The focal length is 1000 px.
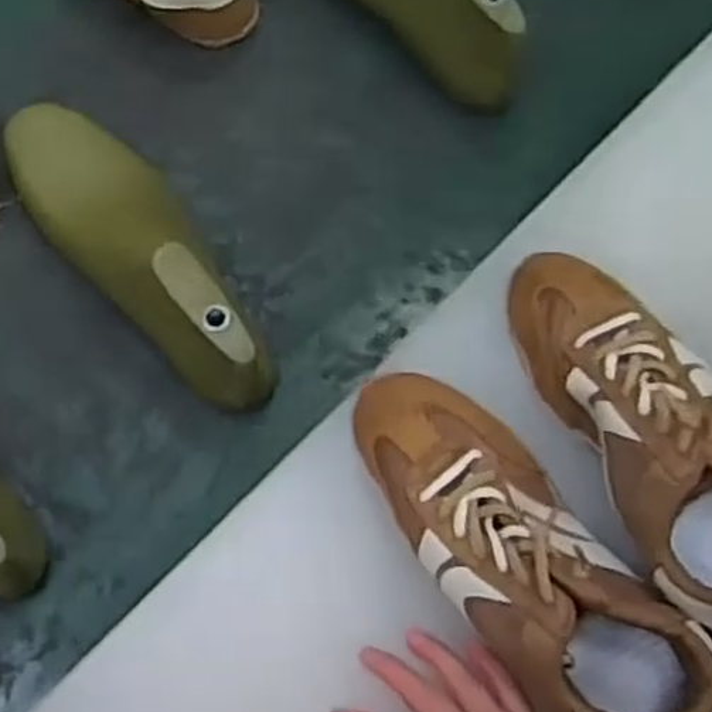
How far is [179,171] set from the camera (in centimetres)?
70.7

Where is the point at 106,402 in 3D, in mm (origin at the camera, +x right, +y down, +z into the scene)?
(-168, 31, 656)

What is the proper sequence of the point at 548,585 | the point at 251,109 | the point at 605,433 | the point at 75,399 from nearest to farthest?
1. the point at 548,585
2. the point at 605,433
3. the point at 75,399
4. the point at 251,109

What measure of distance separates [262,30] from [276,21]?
0.012 m

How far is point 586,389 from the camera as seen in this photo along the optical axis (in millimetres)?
584

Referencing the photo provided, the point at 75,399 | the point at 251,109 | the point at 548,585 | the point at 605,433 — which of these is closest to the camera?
the point at 548,585

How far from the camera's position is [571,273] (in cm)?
62.1

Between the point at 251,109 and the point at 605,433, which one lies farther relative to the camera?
the point at 251,109

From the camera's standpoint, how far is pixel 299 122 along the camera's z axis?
2.376 feet

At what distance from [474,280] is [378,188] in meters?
0.100

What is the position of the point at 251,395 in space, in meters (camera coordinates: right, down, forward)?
(-0.067, 0.025, 0.629)

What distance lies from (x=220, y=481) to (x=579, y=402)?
8.77 inches

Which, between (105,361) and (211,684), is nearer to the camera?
(211,684)

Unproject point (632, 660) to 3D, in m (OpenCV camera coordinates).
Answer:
(0.158, 0.177, 0.592)

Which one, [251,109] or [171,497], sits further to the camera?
[251,109]

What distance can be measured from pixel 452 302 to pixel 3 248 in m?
0.312

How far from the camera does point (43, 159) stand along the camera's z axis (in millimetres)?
653

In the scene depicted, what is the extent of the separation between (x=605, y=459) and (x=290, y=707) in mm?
227

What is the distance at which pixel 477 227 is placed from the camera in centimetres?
71.0

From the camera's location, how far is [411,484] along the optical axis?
56.6cm

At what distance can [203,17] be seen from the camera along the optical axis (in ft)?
2.387

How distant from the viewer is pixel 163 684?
1.799 feet

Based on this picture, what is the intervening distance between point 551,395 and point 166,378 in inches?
9.63
